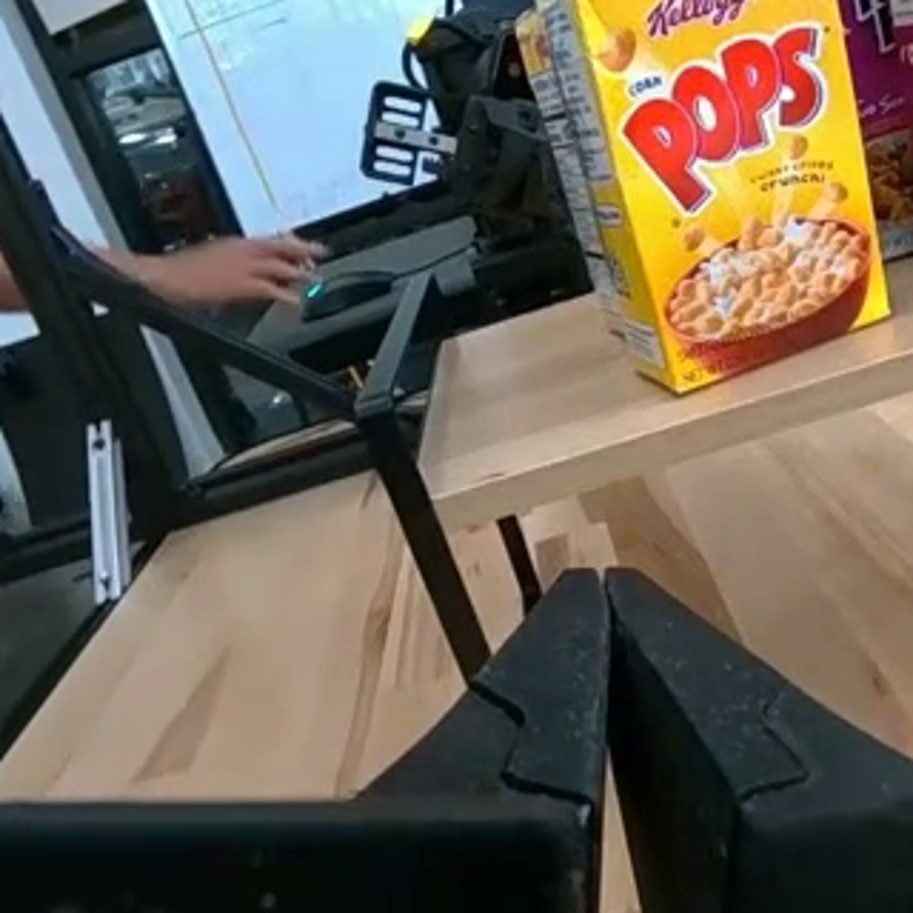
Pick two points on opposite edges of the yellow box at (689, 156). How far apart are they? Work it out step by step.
True size ≈ 7.8 cm
Edge pixels: (588, 180), (858, 116)
Size in pixels = sqrt((858 - 588)^2 + (180 - 116)^2) = 277 px
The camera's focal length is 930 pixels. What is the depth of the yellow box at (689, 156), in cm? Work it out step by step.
Depth = focal length * true size / size in pixels = 930 * 7.8 / 277 = 26.2 cm
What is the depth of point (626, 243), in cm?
26.8
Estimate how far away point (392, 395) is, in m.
0.26
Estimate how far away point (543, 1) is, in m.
0.26
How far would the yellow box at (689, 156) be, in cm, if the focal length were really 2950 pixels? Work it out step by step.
Depth = focal length * true size / size in pixels = 2950 * 7.8 / 277 = 83.1 cm
